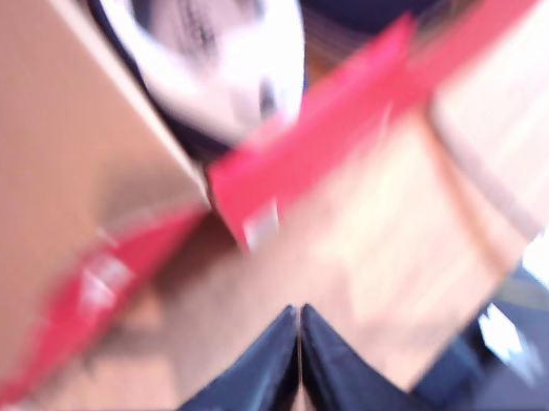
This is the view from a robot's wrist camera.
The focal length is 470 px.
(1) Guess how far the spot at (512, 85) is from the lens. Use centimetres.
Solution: ~29.0 centimetres
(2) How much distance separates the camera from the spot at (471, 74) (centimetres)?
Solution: ~29.2 centimetres
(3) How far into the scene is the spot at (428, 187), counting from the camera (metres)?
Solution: ~0.273 metres
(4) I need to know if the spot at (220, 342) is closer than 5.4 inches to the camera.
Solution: no
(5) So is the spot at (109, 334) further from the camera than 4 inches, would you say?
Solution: yes
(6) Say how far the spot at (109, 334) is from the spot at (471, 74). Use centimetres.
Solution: ~26.0 centimetres
